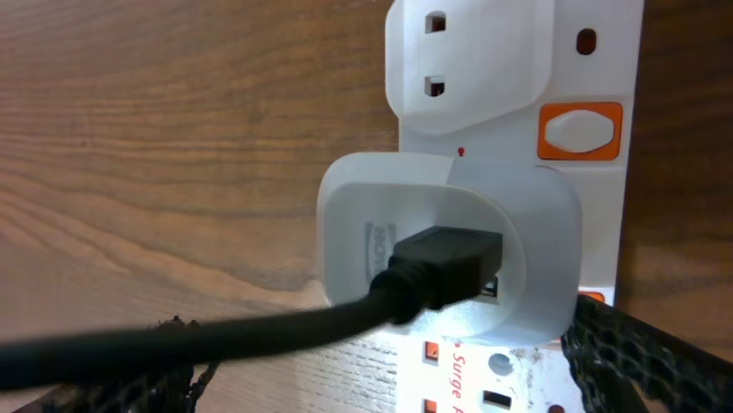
the spot at pixel x=423, y=98 camera range	0.11 meters
estimated depth of the spot at pixel x=247, y=242	0.19 meters
the spot at pixel x=162, y=259 z distance from camera	0.23 meters
estimated depth of the spot at pixel x=454, y=90	0.11 meters
the spot at pixel x=331, y=145 camera range	0.16 meters
